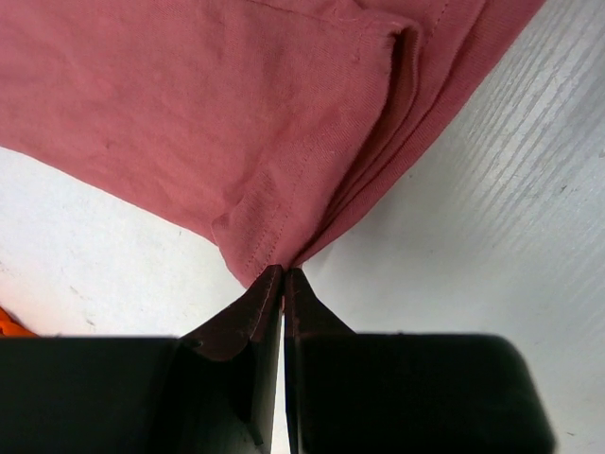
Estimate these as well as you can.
**How far does point (145, 300) lie from the point of view of this shot? (in mm)**
About 243 mm

**What distance is point (542, 53) from the camera at? (in mm)**
About 117 mm

**Which one is less deep in the scene, point (168, 85) or point (46, 306)?**
Point (168, 85)

**Point (216, 163) and point (313, 16): which of them is farther from the lens?**
Point (216, 163)

**distance point (313, 16) and point (542, 53)
(in mm)**
About 77 mm

